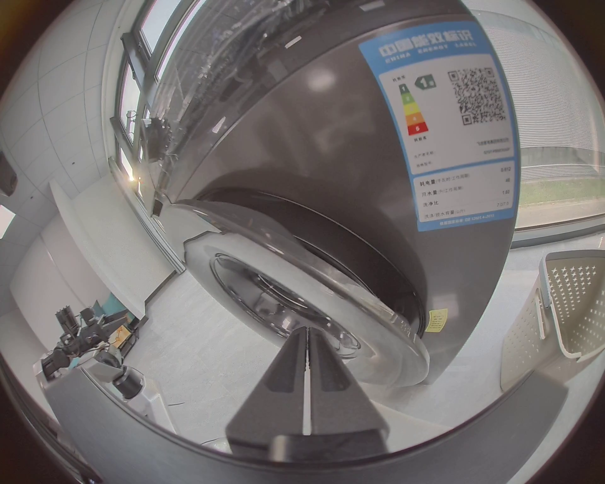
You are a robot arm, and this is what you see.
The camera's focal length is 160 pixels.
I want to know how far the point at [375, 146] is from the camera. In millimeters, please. Somewhere near 73 mm.
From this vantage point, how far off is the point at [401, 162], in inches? Estimated at 2.8 in.
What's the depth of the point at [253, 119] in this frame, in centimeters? 8.8 cm, roughly.
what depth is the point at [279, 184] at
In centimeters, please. The depth is 11.5 cm.
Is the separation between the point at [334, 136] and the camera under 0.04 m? No.
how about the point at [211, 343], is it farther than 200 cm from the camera No.
